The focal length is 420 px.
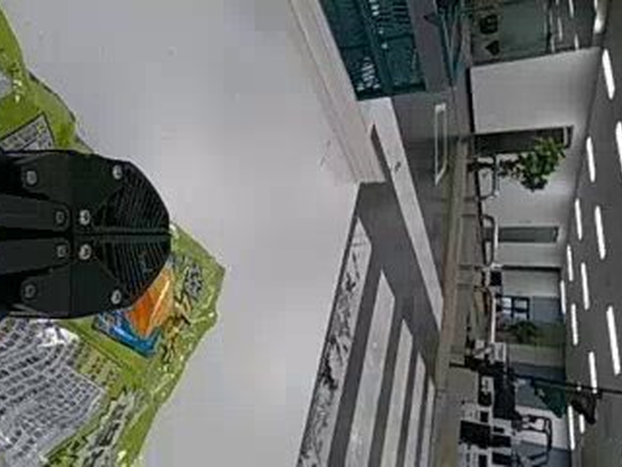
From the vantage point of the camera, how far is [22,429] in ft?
0.569

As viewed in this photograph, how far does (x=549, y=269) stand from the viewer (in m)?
11.947

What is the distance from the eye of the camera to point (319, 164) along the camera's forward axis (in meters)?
0.568

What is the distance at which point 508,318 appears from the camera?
1346.2 centimetres

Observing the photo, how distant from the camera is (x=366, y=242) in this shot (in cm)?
317.2

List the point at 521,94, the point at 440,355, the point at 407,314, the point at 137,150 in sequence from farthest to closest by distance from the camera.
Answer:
the point at 521,94 → the point at 440,355 → the point at 407,314 → the point at 137,150

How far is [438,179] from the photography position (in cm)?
624.3

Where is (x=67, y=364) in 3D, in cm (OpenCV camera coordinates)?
(-10.8, 5.8, 18.3)

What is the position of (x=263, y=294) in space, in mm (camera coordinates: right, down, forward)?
(-49, 63, 436)

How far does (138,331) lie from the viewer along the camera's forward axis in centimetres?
22.2

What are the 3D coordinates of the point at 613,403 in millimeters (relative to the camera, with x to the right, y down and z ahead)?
(5263, 2971, 7443)

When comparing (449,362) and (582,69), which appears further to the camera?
(582,69)

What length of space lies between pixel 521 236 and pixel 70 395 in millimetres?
12745

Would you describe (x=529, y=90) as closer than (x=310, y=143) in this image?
No

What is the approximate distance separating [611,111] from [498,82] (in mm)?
2213

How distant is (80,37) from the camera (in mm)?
247

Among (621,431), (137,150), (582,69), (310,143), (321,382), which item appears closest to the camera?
(137,150)

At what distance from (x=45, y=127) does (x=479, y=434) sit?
927.6cm

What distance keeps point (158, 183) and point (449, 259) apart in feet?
22.953

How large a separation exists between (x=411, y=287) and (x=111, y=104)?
4.453 meters

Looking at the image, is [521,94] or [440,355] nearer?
[440,355]

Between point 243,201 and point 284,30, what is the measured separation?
0.706 ft

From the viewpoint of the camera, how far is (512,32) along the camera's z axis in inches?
306.38
